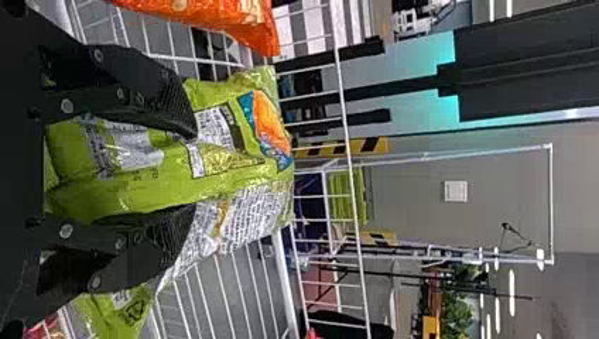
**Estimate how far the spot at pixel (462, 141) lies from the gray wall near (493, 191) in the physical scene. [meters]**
0.33

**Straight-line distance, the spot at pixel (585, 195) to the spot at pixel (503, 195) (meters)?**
0.36

